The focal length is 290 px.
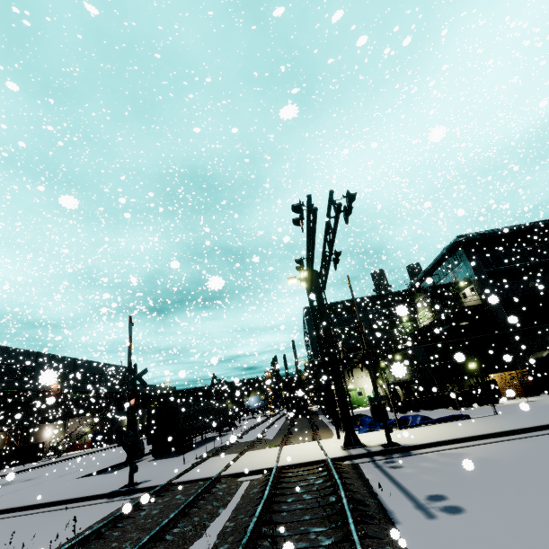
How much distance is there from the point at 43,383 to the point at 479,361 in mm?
30342

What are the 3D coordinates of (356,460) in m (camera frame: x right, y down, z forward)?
(3.25, 7.39, 11.41)

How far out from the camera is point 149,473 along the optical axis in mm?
14692

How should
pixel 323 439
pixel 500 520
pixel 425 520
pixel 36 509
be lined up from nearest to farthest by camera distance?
pixel 500 520, pixel 425 520, pixel 36 509, pixel 323 439

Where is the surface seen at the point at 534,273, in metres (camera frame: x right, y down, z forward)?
(24.64, -0.07, 27.37)

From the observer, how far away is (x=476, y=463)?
899 cm

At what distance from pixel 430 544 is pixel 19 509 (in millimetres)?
16001

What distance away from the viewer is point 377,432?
52.4 ft

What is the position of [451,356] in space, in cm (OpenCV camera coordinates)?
(1555, 719, 2528)

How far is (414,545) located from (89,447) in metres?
57.3

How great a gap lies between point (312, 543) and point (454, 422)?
13.3 m

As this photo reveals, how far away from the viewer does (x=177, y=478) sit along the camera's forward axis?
12.4 meters

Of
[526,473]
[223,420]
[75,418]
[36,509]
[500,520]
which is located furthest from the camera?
[75,418]

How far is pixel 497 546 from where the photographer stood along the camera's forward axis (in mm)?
4677

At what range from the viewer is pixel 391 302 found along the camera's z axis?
143 ft

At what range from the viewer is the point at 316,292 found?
52.4 feet

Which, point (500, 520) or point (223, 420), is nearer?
point (500, 520)

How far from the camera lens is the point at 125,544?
22.6 feet

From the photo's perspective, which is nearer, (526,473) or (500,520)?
(500,520)

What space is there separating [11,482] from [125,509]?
27.1m

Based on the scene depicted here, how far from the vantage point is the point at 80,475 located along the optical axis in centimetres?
1797

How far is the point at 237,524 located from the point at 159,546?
5.90 feet

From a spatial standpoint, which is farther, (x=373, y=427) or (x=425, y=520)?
(x=373, y=427)
